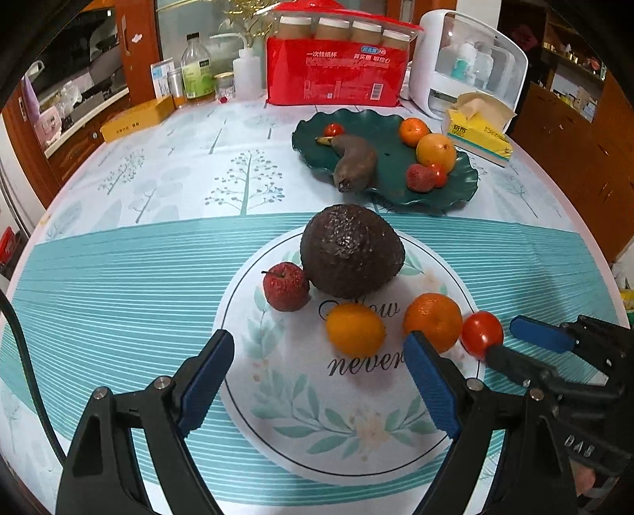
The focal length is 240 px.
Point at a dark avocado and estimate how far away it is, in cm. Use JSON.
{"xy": [351, 251], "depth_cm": 13.6}
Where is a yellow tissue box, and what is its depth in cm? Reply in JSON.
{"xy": [474, 134], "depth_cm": 31.3}
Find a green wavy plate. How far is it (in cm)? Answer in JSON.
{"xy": [379, 129], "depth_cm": 32.5}
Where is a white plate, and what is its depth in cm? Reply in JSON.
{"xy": [335, 419], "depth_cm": 12.6}
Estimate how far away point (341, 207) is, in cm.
14.7
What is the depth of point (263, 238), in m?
0.20
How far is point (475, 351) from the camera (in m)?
0.14
